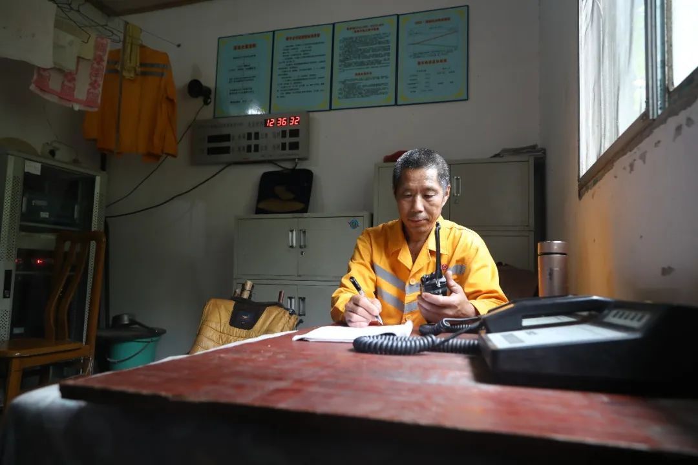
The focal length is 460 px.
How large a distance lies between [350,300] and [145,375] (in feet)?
2.58

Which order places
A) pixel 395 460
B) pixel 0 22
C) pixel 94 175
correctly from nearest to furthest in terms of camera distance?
pixel 395 460
pixel 0 22
pixel 94 175

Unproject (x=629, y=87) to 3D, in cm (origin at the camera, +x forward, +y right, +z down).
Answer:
(115, 71, -36)

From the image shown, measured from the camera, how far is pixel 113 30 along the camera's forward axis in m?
4.20

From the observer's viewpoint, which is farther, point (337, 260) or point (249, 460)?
point (337, 260)

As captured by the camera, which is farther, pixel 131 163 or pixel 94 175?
pixel 131 163

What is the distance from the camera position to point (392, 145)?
3420 mm

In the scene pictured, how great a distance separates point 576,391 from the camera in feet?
1.71

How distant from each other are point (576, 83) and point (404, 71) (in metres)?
1.81

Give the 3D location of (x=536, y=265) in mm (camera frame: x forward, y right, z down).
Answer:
(2609, 1065, 189)

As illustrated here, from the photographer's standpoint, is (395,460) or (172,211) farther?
(172,211)

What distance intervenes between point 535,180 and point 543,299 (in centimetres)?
234

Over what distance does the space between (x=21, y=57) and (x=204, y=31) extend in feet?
5.27

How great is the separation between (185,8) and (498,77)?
278cm

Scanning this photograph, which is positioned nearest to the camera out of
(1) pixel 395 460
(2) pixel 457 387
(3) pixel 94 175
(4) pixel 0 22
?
(1) pixel 395 460

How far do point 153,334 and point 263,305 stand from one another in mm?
1362

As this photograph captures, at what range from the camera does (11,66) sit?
336cm

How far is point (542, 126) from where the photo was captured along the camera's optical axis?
2.98m

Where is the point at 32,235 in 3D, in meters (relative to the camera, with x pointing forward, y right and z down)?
(3.04, -2.10, 0.02)

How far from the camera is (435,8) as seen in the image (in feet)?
11.2

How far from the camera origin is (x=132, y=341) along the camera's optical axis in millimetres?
3230

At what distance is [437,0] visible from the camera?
3402mm

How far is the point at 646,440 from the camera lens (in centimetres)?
35
